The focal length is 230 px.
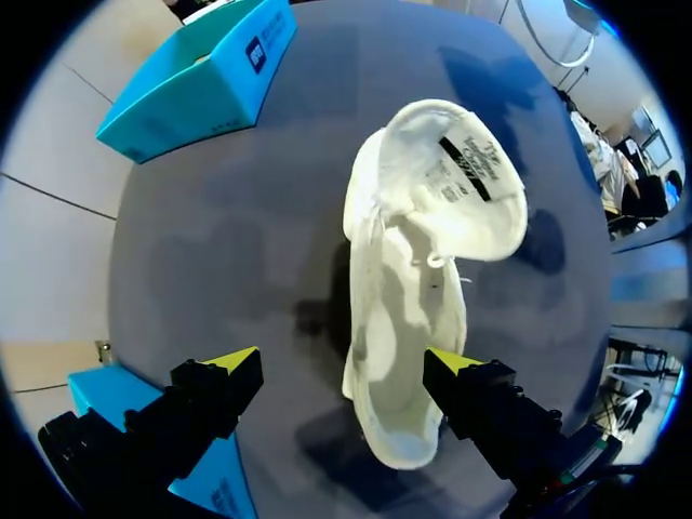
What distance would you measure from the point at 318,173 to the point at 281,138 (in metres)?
0.081

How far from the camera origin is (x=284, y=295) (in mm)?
236

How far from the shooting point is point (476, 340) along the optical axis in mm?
212

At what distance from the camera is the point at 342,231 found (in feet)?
0.786

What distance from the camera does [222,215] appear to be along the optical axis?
0.838 ft

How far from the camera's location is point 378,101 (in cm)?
25.8

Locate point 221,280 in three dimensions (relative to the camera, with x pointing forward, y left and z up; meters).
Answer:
(0.245, 0.146, -0.019)

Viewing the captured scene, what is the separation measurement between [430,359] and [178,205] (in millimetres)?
356

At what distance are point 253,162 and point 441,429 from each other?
1.340 ft

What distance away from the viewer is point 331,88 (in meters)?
0.268

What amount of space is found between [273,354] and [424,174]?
22.4 cm

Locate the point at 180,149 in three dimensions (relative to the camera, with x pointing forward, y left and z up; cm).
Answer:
(28.2, 28.3, 19.9)

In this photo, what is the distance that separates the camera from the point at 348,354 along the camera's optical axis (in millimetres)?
215

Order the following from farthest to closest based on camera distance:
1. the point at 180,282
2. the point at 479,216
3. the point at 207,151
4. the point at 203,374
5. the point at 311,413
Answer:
the point at 207,151, the point at 180,282, the point at 311,413, the point at 479,216, the point at 203,374

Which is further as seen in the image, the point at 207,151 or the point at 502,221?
the point at 207,151

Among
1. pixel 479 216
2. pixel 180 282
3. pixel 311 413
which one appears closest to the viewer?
pixel 479 216

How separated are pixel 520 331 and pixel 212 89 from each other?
0.474 metres

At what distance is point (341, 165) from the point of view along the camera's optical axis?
24.9 centimetres

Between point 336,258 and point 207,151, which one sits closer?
point 336,258

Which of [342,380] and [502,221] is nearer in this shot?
[502,221]

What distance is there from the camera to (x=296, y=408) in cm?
22.0

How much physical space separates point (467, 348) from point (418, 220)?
16.6cm

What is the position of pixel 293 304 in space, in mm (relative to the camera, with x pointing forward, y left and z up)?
(235, 53, -41)
